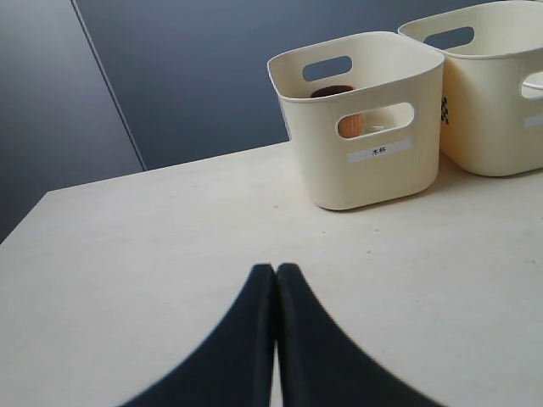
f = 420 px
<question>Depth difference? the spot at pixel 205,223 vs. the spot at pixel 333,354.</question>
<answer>About 0.480 m.</answer>
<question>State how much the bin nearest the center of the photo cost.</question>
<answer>The photo can't tell me its price.</answer>
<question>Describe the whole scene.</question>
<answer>Two cream-colored bins with handle cutouts and pale labels sit near the back of a light tabletop, with a brown object visible inside one of them. A blue-gray surface rises behind the table. Dark gripper fingers reach in from the bottom edge, and the rest of the tabletop is mostly empty.</answer>
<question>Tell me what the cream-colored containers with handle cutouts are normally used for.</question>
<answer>Storing and carrying small items.</answer>
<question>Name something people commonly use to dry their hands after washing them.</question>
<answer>A towel.</answer>
